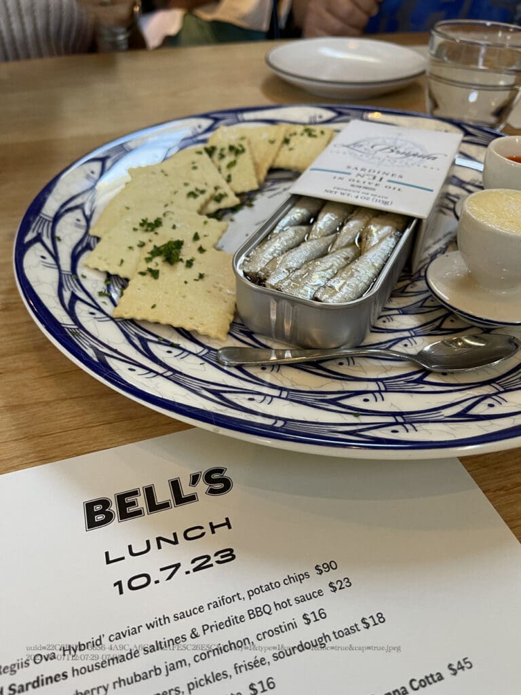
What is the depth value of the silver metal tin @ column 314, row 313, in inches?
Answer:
The silver metal tin @ column 314, row 313 sits about 12.8 inches away.
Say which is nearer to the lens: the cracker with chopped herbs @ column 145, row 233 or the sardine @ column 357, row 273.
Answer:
Should be the sardine.
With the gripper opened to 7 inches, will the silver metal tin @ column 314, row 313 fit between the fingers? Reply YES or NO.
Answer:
YES.
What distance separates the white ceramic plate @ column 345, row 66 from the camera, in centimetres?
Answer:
62.7 centimetres.
